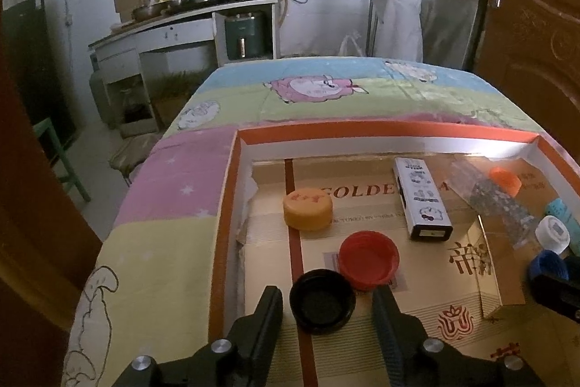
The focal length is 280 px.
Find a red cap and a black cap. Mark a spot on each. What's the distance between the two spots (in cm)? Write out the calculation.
Red cap: pixel (368, 259), depth ≈ 13.8 cm
Black cap: pixel (321, 297), depth ≈ 12.8 cm
Gap across the image ≈ 2.9 cm
Depth gap = 13.8 - 12.8 = 1.0 cm
Distance = √(gap across the image² + depth gap²) = √(2.9² + 1.0²) = 3.1 cm
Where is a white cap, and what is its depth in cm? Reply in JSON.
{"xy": [551, 233], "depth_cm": 15.1}
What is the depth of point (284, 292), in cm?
13.3
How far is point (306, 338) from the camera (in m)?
0.120
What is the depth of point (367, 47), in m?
1.579
